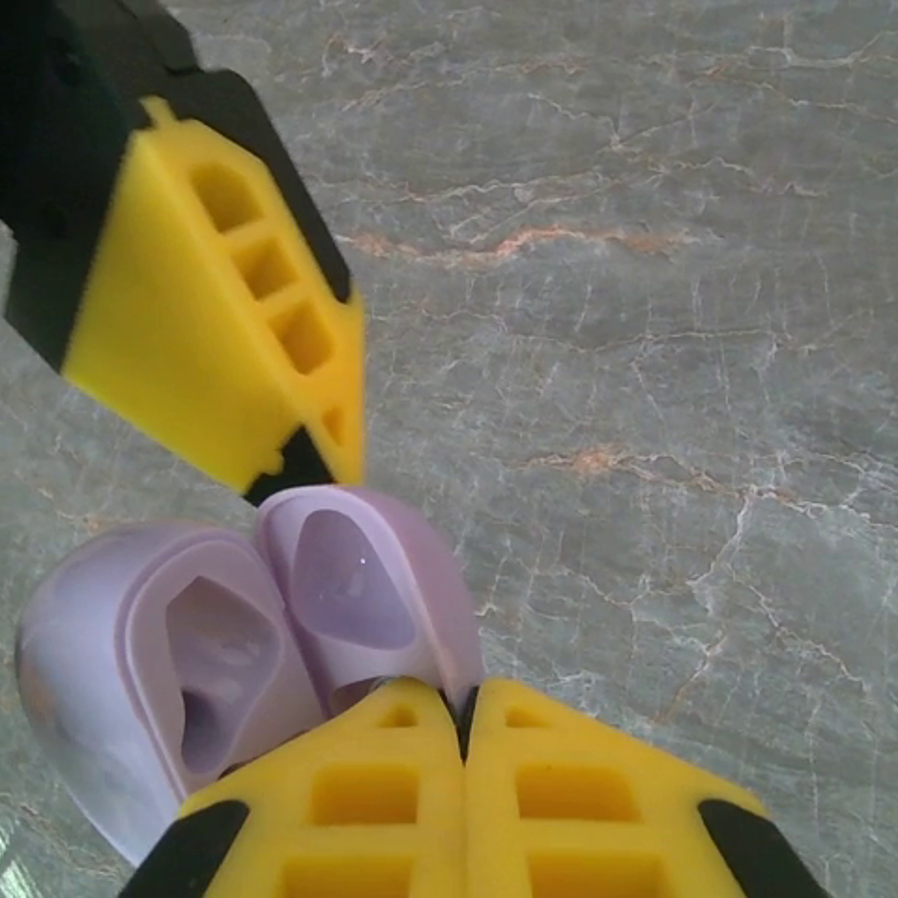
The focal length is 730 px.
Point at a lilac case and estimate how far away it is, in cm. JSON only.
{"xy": [186, 646], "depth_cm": 8.3}
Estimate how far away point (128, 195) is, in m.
0.102
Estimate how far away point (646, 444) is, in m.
0.294
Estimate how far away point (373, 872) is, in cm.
5.7
